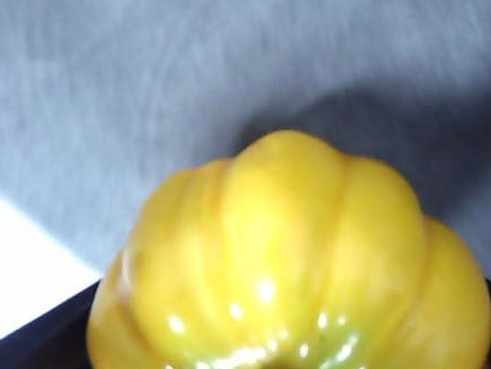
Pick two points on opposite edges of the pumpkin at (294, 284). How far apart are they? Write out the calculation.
Physical size ≈ 7.2 cm
Edge pixels: (101, 284), (485, 284)
Apparent size = 485 - 101 = 384 px
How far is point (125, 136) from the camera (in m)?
0.138
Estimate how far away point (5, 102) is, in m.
0.139
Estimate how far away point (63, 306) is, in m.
0.103
